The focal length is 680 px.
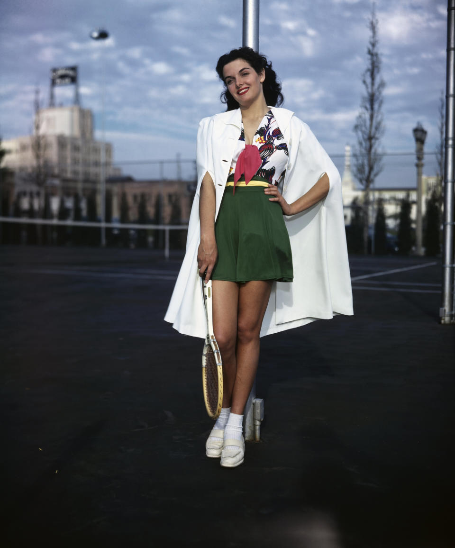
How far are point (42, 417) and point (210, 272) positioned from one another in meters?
1.32

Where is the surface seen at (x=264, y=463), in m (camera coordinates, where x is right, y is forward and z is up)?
(0.15, 2.77, -0.77)

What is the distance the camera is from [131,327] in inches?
255

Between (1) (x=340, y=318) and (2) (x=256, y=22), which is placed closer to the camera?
(2) (x=256, y=22)

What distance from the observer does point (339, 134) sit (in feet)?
82.1

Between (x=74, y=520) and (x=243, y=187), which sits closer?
(x=74, y=520)

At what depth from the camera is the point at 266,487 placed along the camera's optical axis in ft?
8.17

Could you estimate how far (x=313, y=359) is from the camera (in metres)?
4.99

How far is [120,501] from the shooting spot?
235 cm

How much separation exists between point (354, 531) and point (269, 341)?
12.1 ft

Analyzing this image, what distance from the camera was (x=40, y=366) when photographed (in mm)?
4688

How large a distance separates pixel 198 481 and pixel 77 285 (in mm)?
8599

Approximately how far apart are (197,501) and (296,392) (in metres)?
1.71

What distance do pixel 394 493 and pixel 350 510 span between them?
0.24 meters

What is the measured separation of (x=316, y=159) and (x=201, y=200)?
0.53 m

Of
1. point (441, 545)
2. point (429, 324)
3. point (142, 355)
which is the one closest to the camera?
point (441, 545)

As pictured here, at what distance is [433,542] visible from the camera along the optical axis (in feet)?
6.77

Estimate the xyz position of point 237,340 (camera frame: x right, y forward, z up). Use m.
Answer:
(0.04, 2.95, -0.29)

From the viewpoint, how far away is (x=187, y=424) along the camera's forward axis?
3.32 meters

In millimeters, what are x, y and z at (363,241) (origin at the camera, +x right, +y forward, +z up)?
(4670, 23359, 1113)

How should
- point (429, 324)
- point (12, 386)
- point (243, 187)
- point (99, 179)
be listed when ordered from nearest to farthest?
point (243, 187)
point (12, 386)
point (429, 324)
point (99, 179)

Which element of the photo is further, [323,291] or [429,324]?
[429,324]

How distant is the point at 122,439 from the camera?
3.07 m
